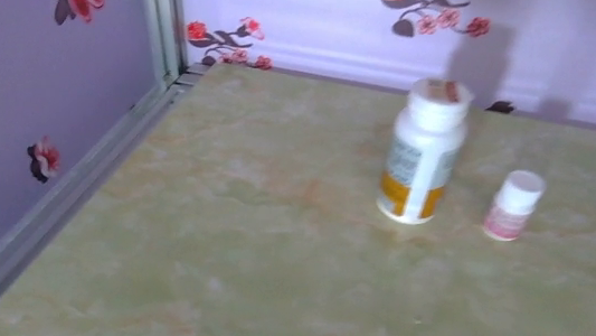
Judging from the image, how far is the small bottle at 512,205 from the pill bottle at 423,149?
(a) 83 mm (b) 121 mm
a

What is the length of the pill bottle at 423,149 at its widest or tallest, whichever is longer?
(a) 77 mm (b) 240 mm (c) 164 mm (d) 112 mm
d

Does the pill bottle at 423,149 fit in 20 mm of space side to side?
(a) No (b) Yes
a

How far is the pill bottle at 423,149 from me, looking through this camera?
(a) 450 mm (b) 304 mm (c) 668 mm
b

